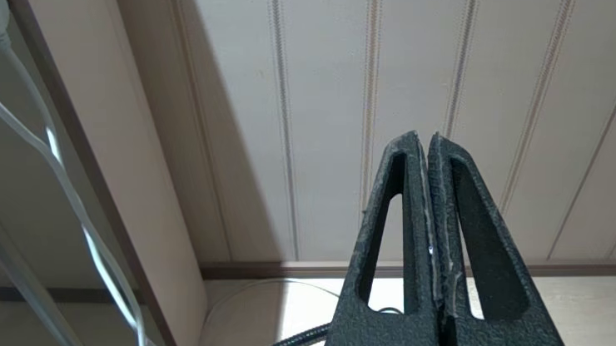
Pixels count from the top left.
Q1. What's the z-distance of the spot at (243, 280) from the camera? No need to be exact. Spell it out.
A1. one hundred five centimetres

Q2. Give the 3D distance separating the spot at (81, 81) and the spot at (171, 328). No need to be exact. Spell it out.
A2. forty-two centimetres

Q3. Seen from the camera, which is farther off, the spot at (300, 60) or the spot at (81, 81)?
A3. the spot at (300, 60)

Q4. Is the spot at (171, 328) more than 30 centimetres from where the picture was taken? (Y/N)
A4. Y

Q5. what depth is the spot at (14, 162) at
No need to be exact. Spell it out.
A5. eighty-four centimetres

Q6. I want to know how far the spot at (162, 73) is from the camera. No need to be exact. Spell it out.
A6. seventy-two centimetres

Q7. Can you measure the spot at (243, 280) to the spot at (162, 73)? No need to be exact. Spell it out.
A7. forty-seven centimetres

